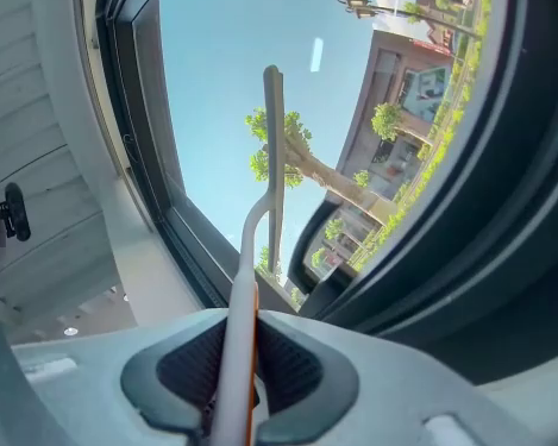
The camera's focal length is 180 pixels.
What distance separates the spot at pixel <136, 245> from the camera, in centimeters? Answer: Close to 63.0 cm.
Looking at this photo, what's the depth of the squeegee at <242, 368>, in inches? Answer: 2.8 in.
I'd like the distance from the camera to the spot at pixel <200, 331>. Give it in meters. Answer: I'd estimate 0.068 m.
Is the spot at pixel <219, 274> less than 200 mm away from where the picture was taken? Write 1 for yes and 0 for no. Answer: 0
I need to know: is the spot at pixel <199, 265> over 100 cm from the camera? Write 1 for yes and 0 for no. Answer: 0
